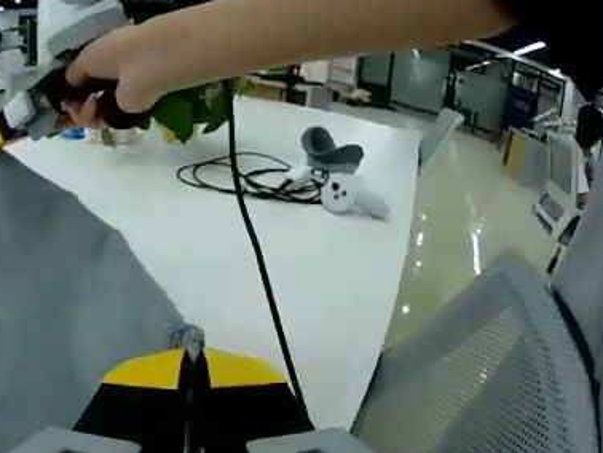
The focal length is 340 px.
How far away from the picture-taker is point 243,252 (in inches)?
18.10

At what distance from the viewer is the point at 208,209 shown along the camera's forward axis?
1.809 ft

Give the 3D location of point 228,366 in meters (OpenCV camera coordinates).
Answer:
(-0.020, 0.042, 0.095)

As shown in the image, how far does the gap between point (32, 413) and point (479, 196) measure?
4.284 meters

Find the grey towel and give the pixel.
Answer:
(37, 303)

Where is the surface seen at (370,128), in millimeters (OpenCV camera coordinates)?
(340, -442, 1520)

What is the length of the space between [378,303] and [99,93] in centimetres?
38.5

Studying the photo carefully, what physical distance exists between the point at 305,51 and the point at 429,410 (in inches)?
11.23

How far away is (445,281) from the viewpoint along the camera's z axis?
2152 mm

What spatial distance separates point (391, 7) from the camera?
156mm

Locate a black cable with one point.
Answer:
(262, 270)

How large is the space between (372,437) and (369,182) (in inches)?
25.17

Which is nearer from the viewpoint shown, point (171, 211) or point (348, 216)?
point (171, 211)

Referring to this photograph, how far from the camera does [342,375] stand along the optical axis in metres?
0.310

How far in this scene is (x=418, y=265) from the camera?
7.428ft

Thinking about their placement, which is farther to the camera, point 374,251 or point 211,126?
point 211,126

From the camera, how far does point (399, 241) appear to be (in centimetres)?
57.7

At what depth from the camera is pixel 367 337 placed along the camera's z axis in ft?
1.192

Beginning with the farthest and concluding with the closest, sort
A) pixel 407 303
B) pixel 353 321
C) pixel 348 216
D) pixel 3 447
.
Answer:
pixel 407 303 → pixel 348 216 → pixel 353 321 → pixel 3 447
